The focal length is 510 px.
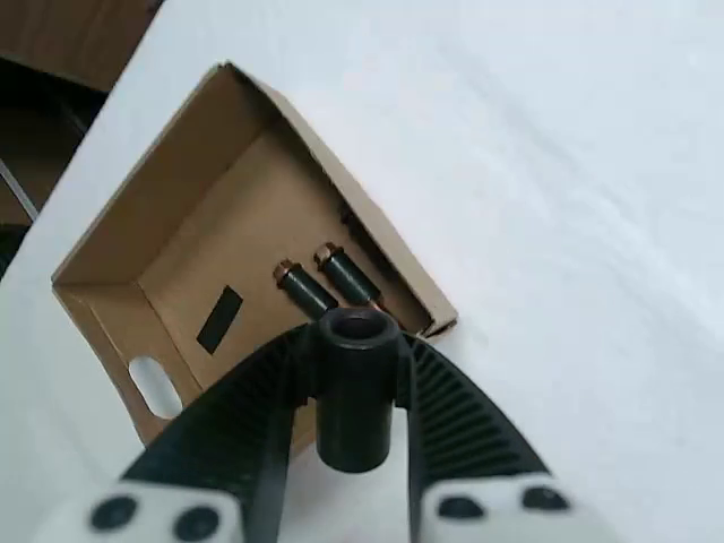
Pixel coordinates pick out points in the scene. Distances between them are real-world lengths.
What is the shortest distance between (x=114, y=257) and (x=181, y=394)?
0.343ft

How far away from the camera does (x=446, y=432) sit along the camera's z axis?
0.320ft

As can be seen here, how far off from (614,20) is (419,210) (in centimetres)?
13.2

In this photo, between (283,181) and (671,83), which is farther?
(283,181)

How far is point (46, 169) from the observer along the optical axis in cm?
116.1

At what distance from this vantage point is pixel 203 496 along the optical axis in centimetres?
7.7

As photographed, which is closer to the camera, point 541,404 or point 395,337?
point 395,337

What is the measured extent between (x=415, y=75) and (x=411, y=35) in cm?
2.2

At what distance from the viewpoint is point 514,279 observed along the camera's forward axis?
273 mm

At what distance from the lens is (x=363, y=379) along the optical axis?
0.126m

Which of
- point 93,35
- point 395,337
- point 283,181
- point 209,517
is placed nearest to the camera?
point 209,517

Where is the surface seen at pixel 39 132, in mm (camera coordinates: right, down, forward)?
(-819, -342, 1257)

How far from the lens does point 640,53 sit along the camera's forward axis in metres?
0.242

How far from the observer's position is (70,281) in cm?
34.3

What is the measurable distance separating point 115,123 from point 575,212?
0.326 meters

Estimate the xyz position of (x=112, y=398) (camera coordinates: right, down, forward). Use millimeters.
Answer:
(-207, 101, 409)

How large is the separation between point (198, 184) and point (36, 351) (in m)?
0.239

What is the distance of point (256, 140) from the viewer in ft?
1.088

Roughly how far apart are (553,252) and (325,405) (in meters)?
0.174

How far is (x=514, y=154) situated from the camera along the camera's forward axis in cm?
26.8

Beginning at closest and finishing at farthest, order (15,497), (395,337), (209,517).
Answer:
(209,517) → (395,337) → (15,497)

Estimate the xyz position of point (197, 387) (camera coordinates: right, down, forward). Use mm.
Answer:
(-125, 83, 366)

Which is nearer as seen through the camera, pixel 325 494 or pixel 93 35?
pixel 325 494
